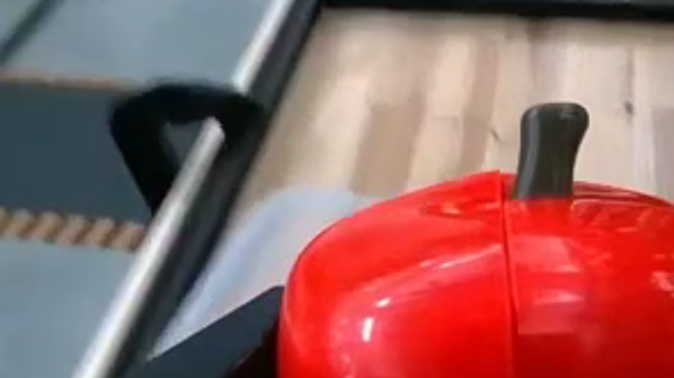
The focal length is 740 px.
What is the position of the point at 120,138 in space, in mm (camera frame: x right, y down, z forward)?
(-134, -32, 496)

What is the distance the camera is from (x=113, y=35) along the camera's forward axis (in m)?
2.16

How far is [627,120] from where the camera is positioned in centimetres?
45.0

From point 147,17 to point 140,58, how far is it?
0.19 metres

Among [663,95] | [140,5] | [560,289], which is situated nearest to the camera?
[560,289]

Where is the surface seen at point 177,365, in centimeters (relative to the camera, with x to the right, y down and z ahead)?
(-1.6, 1.9, 8.1)

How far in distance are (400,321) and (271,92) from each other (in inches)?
17.29

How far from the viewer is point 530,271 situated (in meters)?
0.07

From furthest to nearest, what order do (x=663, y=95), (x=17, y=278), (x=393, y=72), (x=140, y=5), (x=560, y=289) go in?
(x=140, y=5), (x=17, y=278), (x=393, y=72), (x=663, y=95), (x=560, y=289)

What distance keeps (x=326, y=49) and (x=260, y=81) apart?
64 mm

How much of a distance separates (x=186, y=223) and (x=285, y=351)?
368 millimetres

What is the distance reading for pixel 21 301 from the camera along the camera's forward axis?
5.433 feet

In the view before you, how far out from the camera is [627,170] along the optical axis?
42.2cm

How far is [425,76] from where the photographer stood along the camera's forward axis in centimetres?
50.7

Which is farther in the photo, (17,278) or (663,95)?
(17,278)

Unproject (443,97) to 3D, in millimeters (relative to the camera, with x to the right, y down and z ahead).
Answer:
(72, -61, 491)

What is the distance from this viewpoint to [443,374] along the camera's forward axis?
7.0 cm

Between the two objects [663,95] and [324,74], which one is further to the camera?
[324,74]

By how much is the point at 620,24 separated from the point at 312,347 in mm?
503

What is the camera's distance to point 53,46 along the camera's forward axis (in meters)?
2.17

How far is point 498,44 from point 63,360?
1277mm

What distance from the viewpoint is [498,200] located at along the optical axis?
0.08 m

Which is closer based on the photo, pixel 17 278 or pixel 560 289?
pixel 560 289
